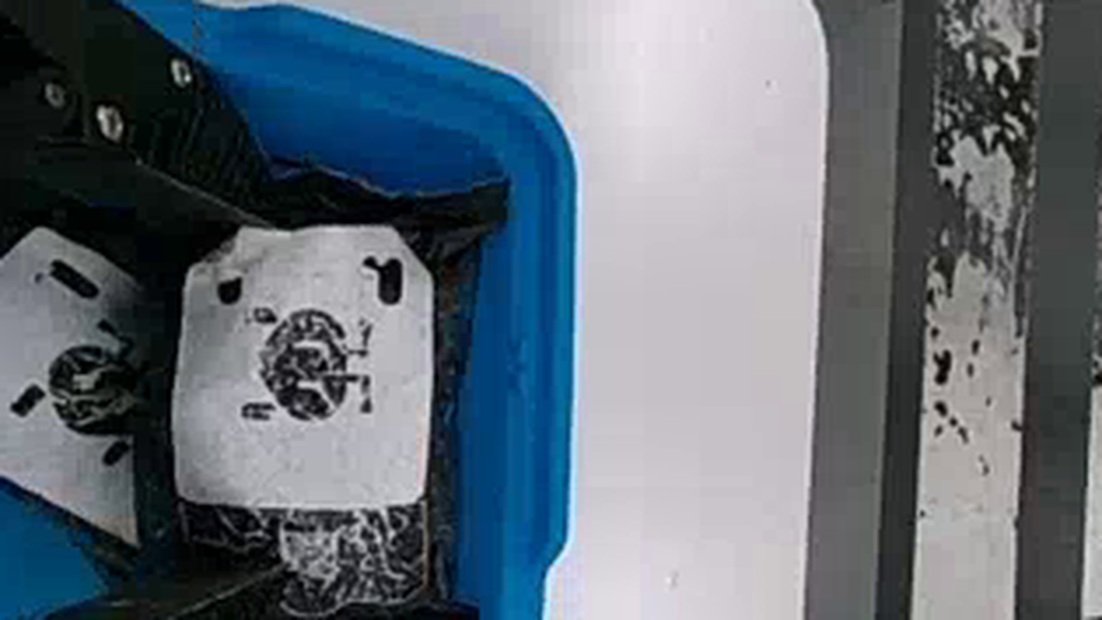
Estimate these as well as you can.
- How wide does the matt white label at column 302, row 394 measure? I need it in cm. Leave out the unit.
= 5.5
